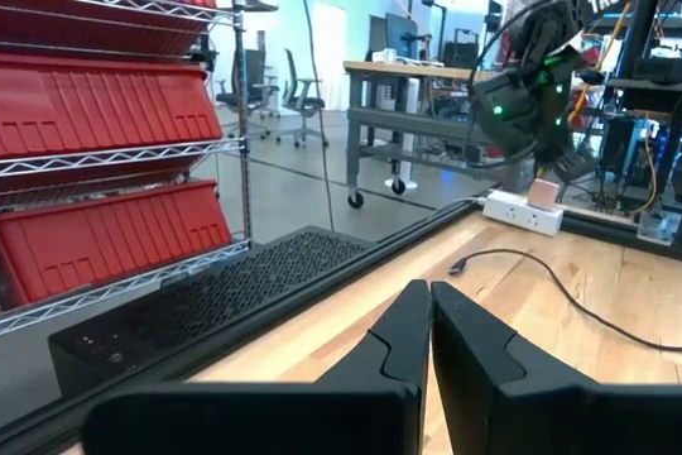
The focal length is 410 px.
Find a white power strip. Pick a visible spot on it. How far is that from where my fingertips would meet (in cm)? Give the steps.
Where the fingertips would meet: pixel (432, 303), depth ≈ 11.0 cm
White power strip: pixel (508, 209), depth ≈ 73.8 cm
Forward = object depth - fingertip depth = 73.8 - 11.0 = 62.8 cm
Right of the fingertips ≈ 19.4 cm
Down from the fingertips ≈ -6.0 cm
Distance = √(forward² + right² + down²) = √(62.8² + 19.4² + (-6.0)²) = 66.0 cm
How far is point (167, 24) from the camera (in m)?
1.00
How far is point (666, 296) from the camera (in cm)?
52.8
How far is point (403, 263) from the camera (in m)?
0.56
